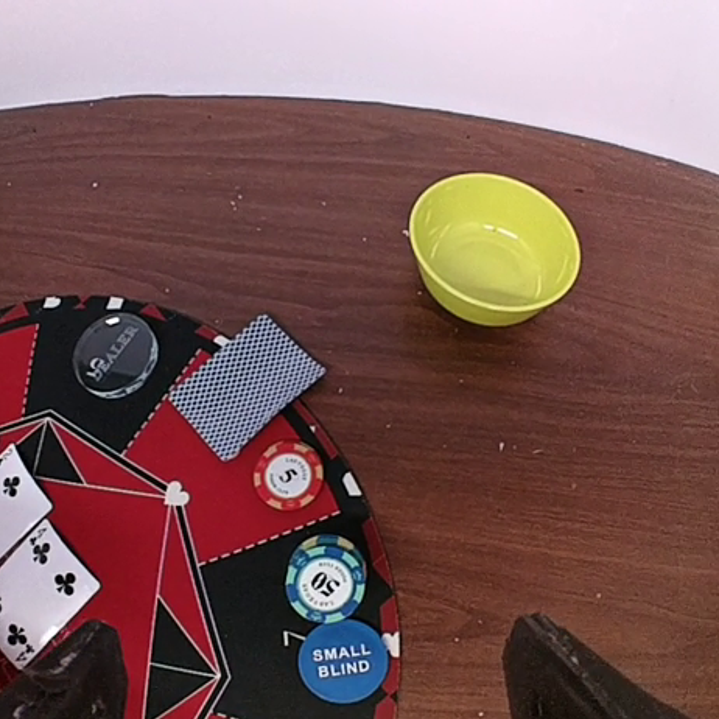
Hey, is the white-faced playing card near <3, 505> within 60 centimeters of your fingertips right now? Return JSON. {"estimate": true}
